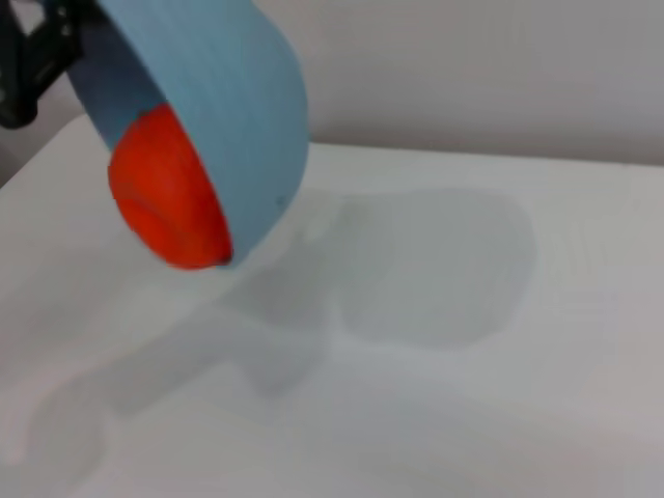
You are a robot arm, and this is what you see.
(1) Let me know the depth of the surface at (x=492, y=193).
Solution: about 17.9 inches
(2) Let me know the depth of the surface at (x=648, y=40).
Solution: about 16.6 inches
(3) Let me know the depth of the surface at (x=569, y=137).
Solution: about 19.7 inches
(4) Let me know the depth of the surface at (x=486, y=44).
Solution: about 18.5 inches
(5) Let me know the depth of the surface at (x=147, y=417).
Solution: about 17.1 inches
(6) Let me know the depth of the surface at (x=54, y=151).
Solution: about 30.9 inches
